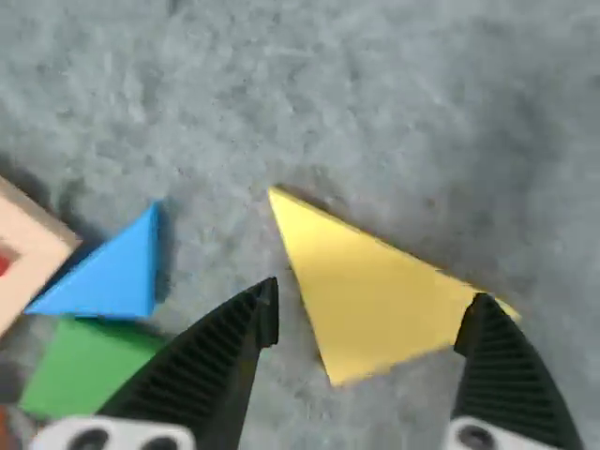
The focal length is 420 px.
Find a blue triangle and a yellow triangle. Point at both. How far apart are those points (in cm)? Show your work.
Blue triangle: pixel (111, 283), depth ≈ 12.2 cm
Yellow triangle: pixel (382, 308), depth ≈ 13.5 cm
Offset across the image ≈ 8.1 cm
Depth offset = 13.5 − 12.2 = 1.3 cm
Total distance = √(offset across the image² + depth offset²) = √(8.1² + 1.3²) = 8.2 cm
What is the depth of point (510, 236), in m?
0.146
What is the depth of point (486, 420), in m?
0.077
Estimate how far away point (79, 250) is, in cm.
12.7
